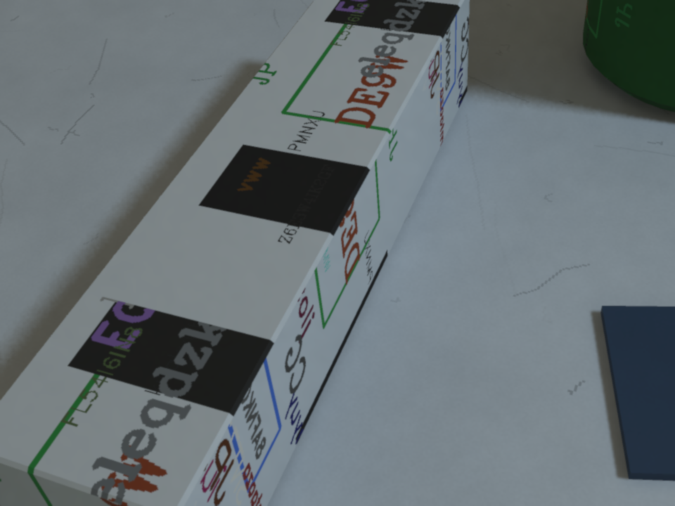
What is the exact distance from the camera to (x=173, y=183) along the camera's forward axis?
0.214 metres

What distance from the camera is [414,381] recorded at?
0.214 meters

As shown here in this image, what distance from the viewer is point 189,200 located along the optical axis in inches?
8.23

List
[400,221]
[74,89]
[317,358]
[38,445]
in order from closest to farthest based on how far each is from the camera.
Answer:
[38,445] → [317,358] → [400,221] → [74,89]

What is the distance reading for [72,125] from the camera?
12.04 inches

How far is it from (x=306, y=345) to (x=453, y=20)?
12.0 cm

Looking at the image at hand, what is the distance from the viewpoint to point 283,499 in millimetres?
194

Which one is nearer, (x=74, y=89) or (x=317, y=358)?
(x=317, y=358)

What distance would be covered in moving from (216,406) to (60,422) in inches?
1.19

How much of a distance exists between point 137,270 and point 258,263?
0.090ft

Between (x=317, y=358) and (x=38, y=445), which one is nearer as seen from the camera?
(x=38, y=445)

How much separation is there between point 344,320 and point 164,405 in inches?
2.54

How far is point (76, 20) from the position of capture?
14.19 inches

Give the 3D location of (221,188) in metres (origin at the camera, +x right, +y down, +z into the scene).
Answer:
(-0.028, -0.016, 0.211)

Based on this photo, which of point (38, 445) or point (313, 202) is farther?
point (313, 202)

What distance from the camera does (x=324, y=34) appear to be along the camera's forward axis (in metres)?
0.259

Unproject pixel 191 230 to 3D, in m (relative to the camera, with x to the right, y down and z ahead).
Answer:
(-0.034, -0.005, 0.201)

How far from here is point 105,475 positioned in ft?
0.511

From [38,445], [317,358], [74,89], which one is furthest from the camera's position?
[74,89]

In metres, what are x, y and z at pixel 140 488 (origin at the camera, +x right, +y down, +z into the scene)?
(-0.035, 0.042, 0.153)

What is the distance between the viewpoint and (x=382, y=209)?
230 millimetres

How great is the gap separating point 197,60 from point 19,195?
90mm

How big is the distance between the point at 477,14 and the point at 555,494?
209mm
